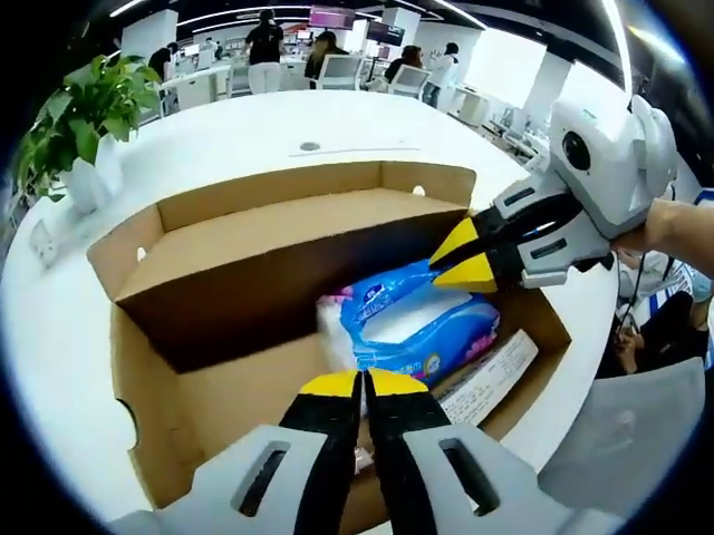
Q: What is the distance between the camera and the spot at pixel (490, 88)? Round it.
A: The range from the camera to the spot at pixel (490, 88) is 338 centimetres.
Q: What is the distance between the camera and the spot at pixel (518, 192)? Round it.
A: The range from the camera to the spot at pixel (518, 192) is 14 centimetres.
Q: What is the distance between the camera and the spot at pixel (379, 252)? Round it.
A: The range from the camera to the spot at pixel (379, 252) is 18 centimetres.
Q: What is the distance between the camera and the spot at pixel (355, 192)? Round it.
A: The range from the camera to the spot at pixel (355, 192) is 29 centimetres.
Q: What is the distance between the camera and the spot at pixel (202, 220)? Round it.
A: The range from the camera to the spot at pixel (202, 220) is 22 centimetres.
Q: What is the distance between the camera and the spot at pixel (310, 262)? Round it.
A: The range from the camera to the spot at pixel (310, 262) is 15 centimetres.
